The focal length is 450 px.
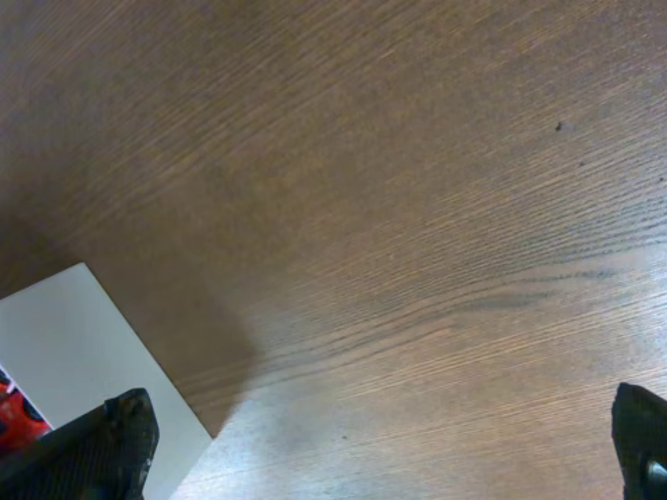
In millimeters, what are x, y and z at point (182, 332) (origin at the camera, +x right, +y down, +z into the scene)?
(-119, 66, 372)

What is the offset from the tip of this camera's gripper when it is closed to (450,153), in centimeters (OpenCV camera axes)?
(5.9, -9.0, 15.8)

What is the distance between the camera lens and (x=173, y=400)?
39.1 cm

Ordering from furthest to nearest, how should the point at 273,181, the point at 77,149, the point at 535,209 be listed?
the point at 77,149, the point at 273,181, the point at 535,209

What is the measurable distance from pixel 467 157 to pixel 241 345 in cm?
22.1

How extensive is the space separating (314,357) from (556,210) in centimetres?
19.7

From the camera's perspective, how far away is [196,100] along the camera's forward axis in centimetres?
29.4

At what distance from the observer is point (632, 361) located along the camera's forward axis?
0.260 meters

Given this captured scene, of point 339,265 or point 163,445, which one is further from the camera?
point 163,445

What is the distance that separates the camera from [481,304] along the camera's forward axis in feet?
0.917

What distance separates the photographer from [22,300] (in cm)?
32.7

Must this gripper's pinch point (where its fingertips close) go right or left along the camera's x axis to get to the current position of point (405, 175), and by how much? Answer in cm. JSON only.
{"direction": "right", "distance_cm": 3.5}

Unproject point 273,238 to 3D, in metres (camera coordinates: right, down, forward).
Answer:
(-0.040, -0.008, 0.312)

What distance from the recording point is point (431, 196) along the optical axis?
0.870ft

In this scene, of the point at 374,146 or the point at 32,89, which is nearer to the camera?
the point at 374,146

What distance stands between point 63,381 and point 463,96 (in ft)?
1.059

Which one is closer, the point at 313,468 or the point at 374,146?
the point at 374,146

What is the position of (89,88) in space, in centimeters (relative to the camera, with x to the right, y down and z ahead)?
(-16.3, -10.9, 31.7)

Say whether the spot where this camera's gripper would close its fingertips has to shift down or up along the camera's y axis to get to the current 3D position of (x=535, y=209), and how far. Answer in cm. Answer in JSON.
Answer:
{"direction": "up", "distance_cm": 5.8}

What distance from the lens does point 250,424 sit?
1.267ft

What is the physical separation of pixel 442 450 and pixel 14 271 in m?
0.387

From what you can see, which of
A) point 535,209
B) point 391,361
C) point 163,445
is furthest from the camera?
point 163,445

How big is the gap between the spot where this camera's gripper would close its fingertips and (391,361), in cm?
23.0

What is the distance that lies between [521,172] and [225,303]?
0.228 meters

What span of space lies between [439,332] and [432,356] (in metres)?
0.020

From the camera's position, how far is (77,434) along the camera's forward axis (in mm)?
76

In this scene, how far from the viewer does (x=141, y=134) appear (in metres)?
0.317
